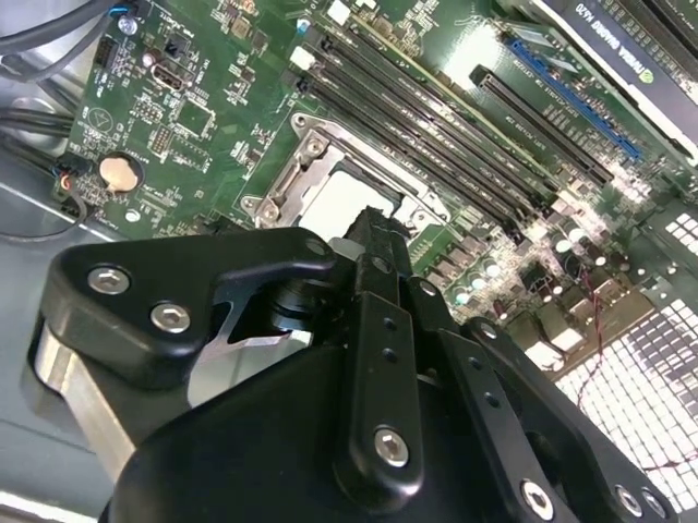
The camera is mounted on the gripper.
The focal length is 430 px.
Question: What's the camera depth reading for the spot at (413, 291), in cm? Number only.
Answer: 12.0

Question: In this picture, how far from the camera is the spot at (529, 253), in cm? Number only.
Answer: 25.7

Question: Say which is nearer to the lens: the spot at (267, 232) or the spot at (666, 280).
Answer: spot at (267, 232)

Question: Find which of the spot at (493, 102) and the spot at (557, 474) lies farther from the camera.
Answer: spot at (493, 102)

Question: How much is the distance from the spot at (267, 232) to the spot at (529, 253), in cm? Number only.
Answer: 19.8

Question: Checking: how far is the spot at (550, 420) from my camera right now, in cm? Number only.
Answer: 9.3

